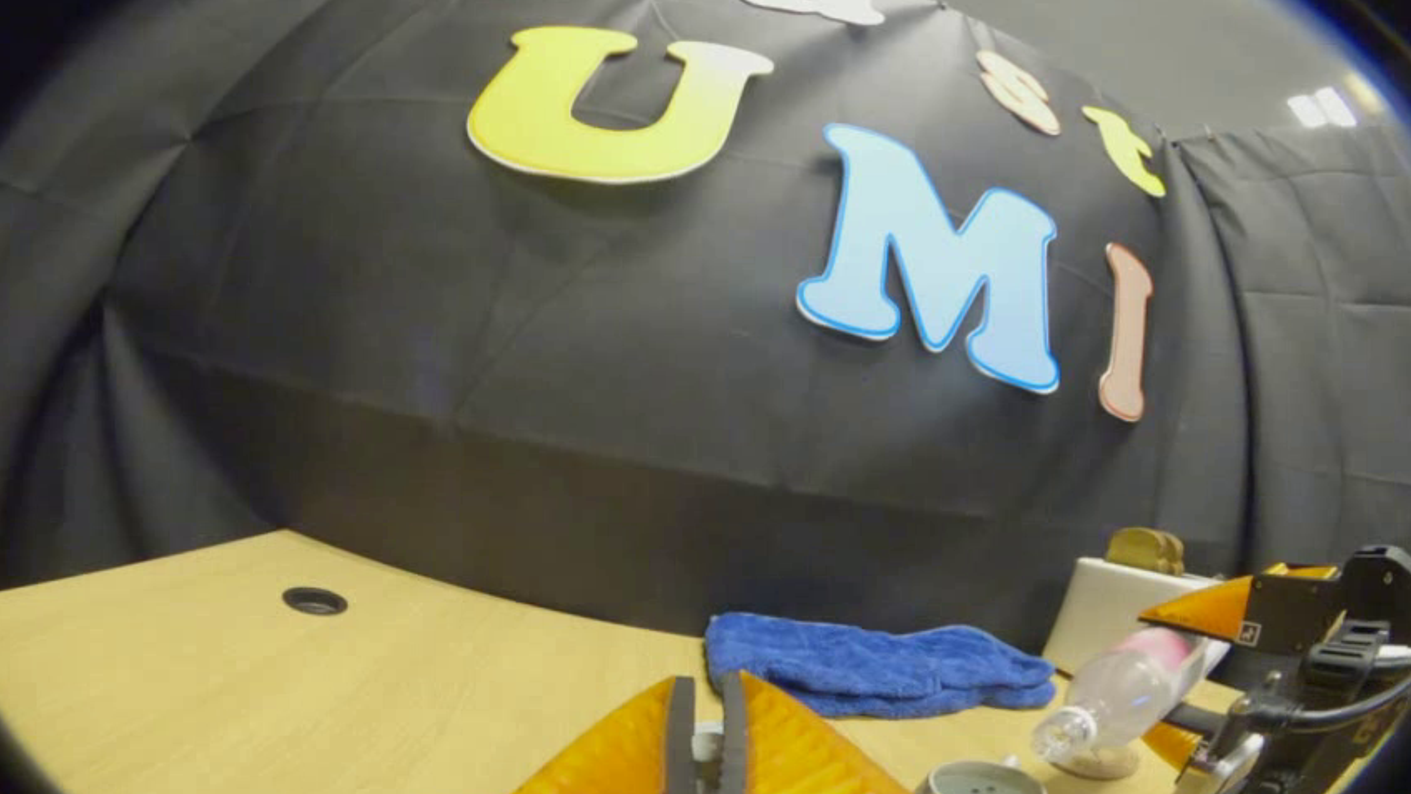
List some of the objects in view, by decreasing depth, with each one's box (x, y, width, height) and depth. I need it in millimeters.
- blue letter M: [795, 123, 263, 272], 571 mm
- white box: [1042, 558, 176, 118], 491 mm
- yellow letter U: [468, 27, 306, 156], 470 mm
- blue towel: [706, 613, 349, 106], 409 mm

